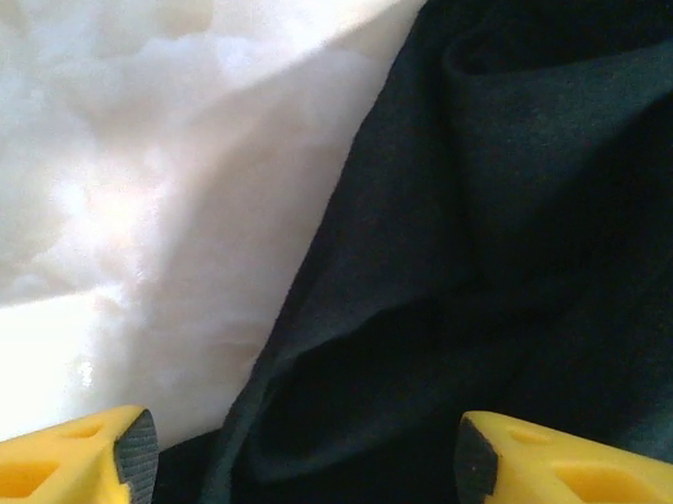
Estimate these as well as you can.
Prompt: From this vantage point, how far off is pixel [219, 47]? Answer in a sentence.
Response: Along the camera's viewing axis, pixel [219, 47] is 9.9 cm out.

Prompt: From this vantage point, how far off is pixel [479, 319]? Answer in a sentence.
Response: Along the camera's viewing axis, pixel [479, 319] is 12.6 cm out.

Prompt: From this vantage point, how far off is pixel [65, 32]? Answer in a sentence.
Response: Along the camera's viewing axis, pixel [65, 32] is 8.8 cm out.

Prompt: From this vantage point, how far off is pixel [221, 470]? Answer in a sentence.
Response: Along the camera's viewing axis, pixel [221, 470] is 12.1 cm out.

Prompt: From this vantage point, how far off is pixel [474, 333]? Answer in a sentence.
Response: Along the camera's viewing axis, pixel [474, 333] is 12.7 cm out.

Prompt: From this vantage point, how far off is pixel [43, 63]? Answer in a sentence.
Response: Along the camera's viewing axis, pixel [43, 63] is 8.9 cm out.

